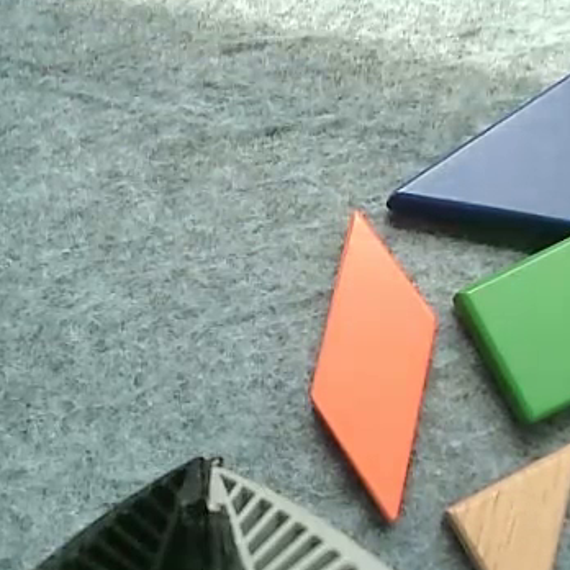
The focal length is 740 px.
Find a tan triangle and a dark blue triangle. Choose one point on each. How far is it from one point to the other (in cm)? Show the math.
Tan triangle: at (520, 538), depth: about 16.4 cm
Dark blue triangle: at (520, 151), depth: about 18.1 cm
Difference across the image: about 9.1 cm
Depth difference = 18.1 - 16.4 = 1.7 cm
Distance = sqrt(difference across the image^2 + depth difference^2) = sqrt(9.1^2 + 1.7^2) = 9.3 cm
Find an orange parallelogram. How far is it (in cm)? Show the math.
Position in the image: (375, 364)
Edge pixels: (319, 355), (426, 377)
Apparent size = sqrt((426 - 319)^2 + (377 - 355)^2) = 109 px
Actual size: about 2.5 cm
Distance = focal length * actual size / apparent size = 740 * 2.5 / 109 = 17.0 cm
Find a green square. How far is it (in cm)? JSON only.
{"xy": [559, 323], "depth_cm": 17.2}
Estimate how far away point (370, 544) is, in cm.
17.5
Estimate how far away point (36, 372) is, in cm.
18.9
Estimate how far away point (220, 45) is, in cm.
20.3
